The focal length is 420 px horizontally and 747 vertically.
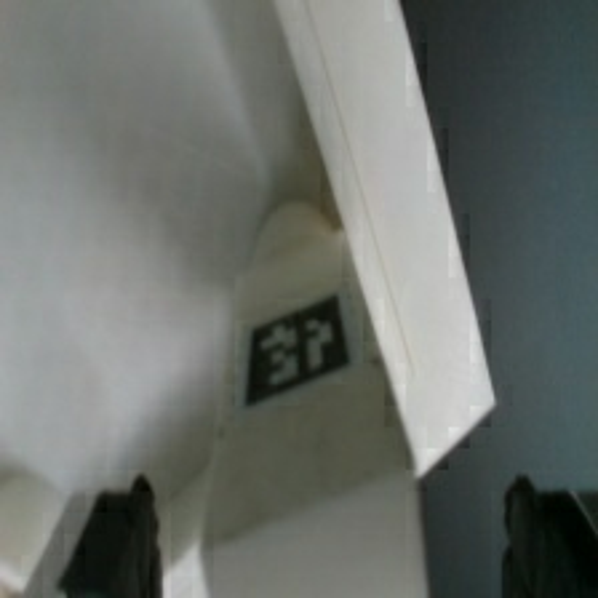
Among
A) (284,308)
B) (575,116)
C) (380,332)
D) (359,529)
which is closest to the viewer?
(359,529)

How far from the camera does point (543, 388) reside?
0.17 meters

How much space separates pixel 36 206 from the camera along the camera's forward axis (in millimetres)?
137

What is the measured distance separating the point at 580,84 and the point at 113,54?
0.15 m

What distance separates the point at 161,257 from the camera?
5.63 inches

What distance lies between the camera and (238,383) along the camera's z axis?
0.283 feet

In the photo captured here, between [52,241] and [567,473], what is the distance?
0.670 ft

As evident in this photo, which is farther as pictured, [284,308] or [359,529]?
[284,308]

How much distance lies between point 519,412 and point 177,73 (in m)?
0.15

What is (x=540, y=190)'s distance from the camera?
152 mm

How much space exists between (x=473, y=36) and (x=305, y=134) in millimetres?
58

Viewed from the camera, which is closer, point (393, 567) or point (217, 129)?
point (393, 567)

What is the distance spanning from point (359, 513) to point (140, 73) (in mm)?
107

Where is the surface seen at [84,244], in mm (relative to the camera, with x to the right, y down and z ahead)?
(-73, -9, 140)

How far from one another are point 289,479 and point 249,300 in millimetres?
49

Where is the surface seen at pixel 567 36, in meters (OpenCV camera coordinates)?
(0.089, -0.049, 0.142)

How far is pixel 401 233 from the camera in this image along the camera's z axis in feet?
0.40

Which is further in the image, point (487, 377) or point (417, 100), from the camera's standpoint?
point (487, 377)

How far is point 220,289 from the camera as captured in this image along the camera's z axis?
147 millimetres

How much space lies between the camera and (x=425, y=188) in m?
0.12

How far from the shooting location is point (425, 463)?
0.14 meters

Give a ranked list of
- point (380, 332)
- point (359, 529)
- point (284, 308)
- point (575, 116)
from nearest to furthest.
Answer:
point (359, 529) → point (284, 308) → point (380, 332) → point (575, 116)

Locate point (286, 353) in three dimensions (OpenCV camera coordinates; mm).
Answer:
(-3, 7, 88)
